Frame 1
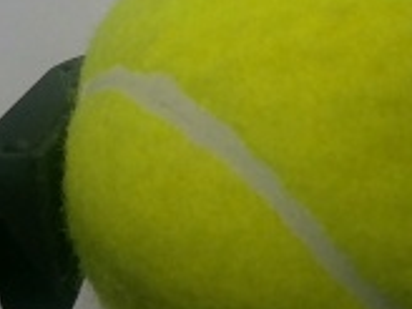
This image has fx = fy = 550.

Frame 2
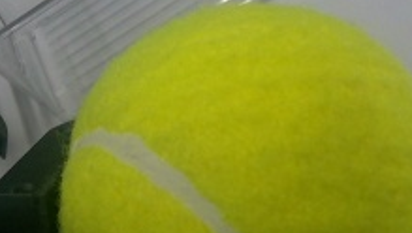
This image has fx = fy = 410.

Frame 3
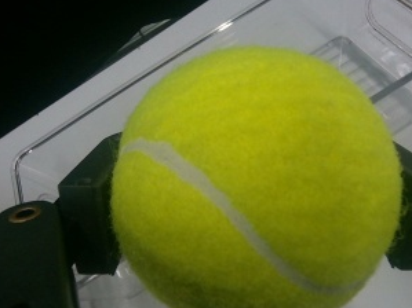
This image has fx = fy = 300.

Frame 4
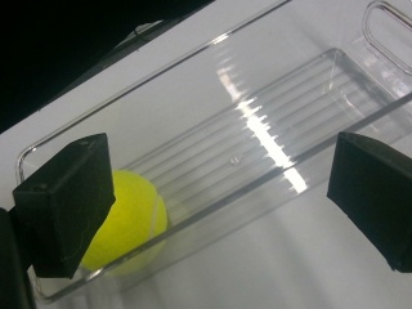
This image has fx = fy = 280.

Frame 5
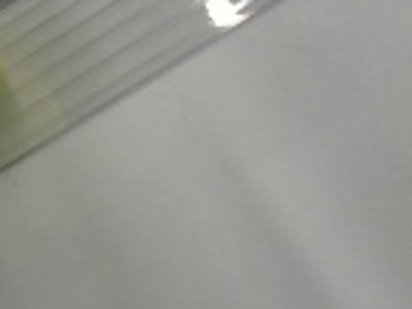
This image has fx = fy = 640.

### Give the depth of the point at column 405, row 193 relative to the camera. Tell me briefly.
About 20 cm.

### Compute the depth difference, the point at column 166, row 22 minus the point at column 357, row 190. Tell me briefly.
Around 3 cm deeper.

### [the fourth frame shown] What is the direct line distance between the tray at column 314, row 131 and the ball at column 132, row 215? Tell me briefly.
Roughly 15 cm.

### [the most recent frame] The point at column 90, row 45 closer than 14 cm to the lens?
no

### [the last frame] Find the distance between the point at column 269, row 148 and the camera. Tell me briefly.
21 cm, roughly.

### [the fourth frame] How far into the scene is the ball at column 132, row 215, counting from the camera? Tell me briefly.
16 cm or so.

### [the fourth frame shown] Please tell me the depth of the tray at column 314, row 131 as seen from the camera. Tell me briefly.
The camera is 22 cm from the tray at column 314, row 131.

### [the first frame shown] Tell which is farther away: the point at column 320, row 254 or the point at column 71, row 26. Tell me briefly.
The point at column 71, row 26 is further away.

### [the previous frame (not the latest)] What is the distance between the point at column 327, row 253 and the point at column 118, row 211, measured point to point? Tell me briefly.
Around 14 cm, point to point.

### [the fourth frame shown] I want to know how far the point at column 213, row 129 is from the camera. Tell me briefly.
It's about 24 cm away.

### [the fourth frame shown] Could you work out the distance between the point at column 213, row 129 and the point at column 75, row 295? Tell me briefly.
About 17 cm apart.

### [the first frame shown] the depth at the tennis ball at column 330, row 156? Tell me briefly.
I'd estimate 5 cm.

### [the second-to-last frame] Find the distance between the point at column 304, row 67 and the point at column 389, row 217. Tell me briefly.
It comes to 19 cm.

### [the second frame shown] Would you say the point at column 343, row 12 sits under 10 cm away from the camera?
no

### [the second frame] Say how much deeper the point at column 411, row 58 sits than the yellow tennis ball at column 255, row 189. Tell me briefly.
Around 14 cm, I think.

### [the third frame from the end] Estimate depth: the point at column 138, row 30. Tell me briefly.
I'd say 128 cm.

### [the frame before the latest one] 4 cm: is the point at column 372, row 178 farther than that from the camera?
yes

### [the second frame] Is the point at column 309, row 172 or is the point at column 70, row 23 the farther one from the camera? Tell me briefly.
The point at column 70, row 23, it's more distant.

